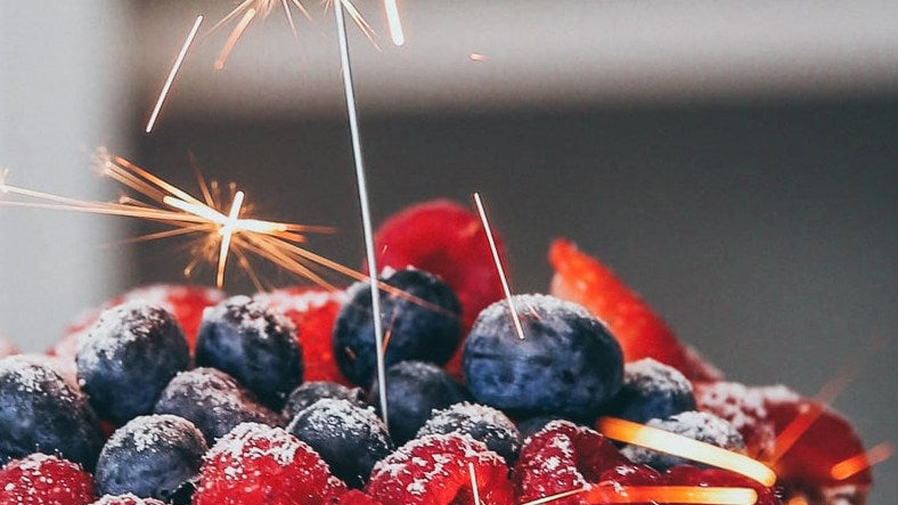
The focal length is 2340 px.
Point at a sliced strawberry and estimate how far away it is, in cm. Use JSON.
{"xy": [621, 311], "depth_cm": 31.2}
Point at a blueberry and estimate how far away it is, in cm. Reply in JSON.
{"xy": [543, 359], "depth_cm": 27.4}
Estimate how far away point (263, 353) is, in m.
0.280
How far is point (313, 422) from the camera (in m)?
0.269
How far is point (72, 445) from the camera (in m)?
0.269
